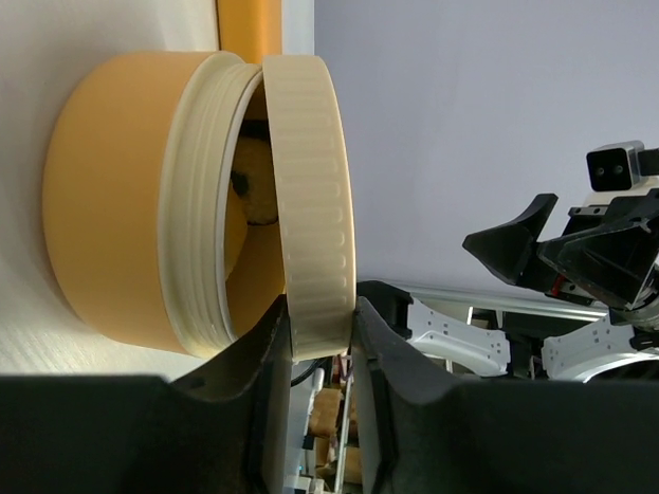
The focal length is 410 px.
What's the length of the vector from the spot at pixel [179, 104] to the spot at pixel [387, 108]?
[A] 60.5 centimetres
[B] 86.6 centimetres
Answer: [A] 60.5 centimetres
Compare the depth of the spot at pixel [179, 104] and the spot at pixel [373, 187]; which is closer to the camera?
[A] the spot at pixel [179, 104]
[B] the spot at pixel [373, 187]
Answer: [A] the spot at pixel [179, 104]
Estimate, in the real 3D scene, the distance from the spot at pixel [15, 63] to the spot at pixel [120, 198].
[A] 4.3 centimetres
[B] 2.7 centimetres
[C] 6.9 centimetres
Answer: [A] 4.3 centimetres
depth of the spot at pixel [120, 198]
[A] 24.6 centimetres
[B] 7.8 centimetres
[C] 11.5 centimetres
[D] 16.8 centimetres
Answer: [C] 11.5 centimetres
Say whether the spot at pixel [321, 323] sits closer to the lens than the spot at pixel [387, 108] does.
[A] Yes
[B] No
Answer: [A] Yes
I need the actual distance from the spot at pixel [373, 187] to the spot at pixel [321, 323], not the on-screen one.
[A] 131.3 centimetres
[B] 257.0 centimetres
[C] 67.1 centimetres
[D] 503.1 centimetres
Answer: [C] 67.1 centimetres
